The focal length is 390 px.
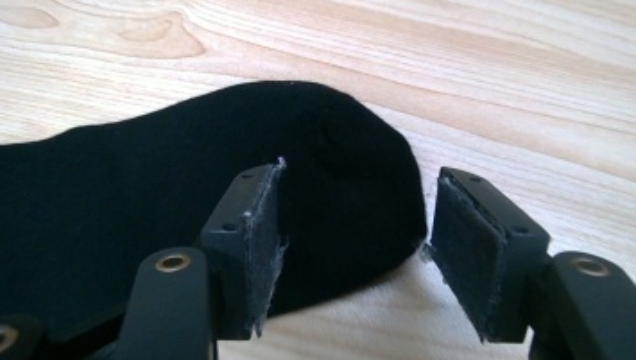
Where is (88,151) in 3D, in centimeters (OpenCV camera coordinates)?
(-8.1, -1.0, 13.9)

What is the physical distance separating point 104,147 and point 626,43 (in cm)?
20.4

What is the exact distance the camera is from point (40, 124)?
0.481 feet

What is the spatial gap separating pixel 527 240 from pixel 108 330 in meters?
0.073

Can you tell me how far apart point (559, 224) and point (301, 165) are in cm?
8.6

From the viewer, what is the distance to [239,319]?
0.074 meters

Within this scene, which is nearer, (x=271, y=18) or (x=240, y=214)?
(x=240, y=214)

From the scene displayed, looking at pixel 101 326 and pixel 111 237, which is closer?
pixel 101 326

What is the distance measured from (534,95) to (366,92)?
63 millimetres

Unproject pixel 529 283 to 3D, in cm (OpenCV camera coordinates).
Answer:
(3.8, 1.9, 6.9)

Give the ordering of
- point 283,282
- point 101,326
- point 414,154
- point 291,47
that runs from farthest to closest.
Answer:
point 291,47, point 414,154, point 283,282, point 101,326

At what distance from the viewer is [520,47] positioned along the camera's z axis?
15.4 cm

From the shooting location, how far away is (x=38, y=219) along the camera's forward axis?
0.427 feet

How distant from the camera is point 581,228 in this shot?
0.405ft

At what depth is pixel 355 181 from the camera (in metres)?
0.113

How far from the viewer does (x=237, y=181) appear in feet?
0.301

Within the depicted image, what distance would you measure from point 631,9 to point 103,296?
22.1cm

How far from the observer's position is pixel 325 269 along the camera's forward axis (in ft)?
0.343

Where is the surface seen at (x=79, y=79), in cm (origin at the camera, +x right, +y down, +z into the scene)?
(-9.4, -4.0, 15.5)

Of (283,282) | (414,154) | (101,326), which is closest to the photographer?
(101,326)

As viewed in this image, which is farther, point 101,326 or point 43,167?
point 43,167

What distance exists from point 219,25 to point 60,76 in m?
0.066

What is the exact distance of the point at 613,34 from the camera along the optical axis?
15.5cm
